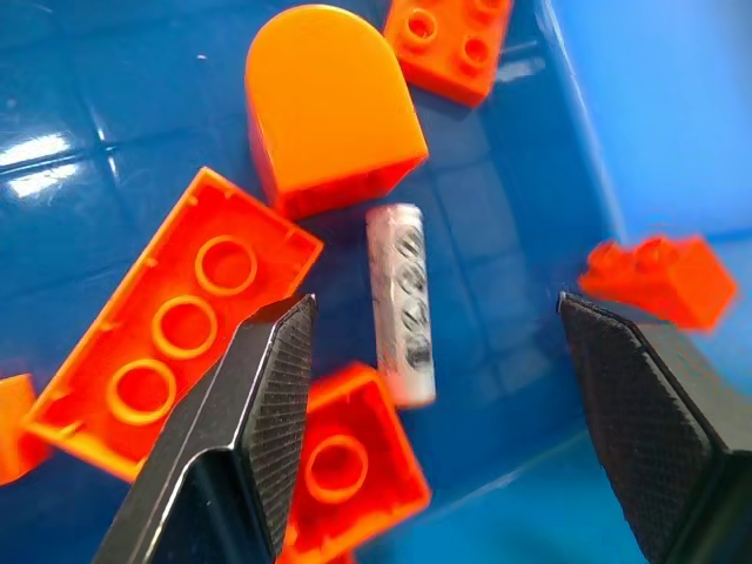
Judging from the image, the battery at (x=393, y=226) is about 1.9 inches long.
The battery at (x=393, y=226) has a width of 0.5 inches.
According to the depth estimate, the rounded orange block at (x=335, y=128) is 3.7 inches from the camera.
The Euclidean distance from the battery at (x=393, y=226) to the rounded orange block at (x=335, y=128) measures 1.2 inches.
